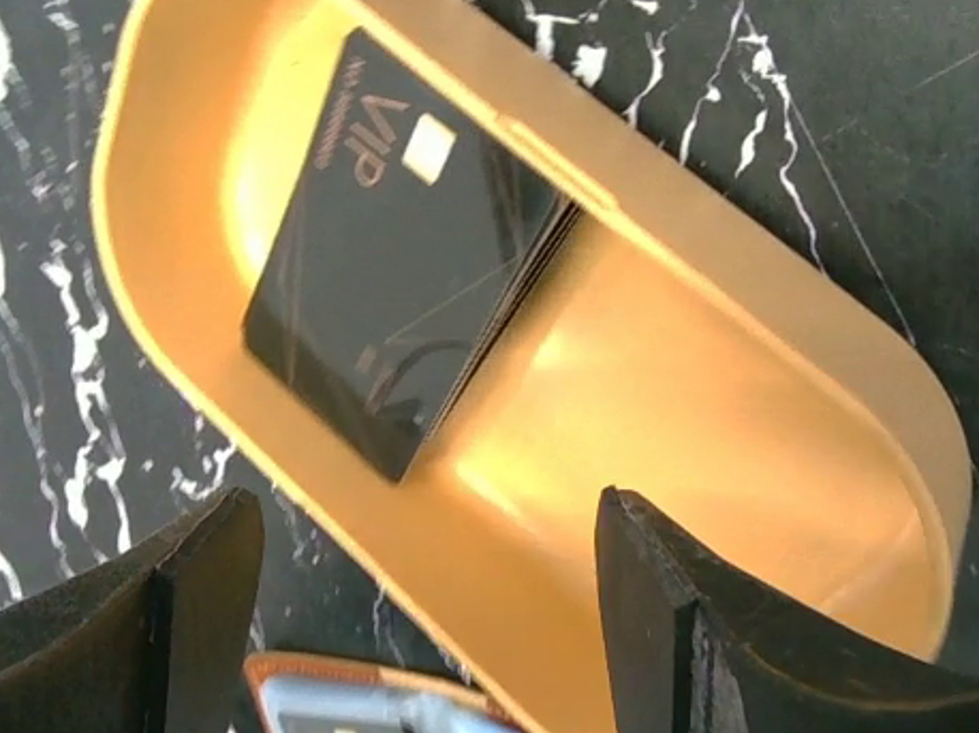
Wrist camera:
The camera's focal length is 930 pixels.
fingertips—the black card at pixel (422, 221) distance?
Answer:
6.5 cm.
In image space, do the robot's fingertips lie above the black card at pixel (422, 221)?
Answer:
No.
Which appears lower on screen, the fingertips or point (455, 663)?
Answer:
Point (455, 663).
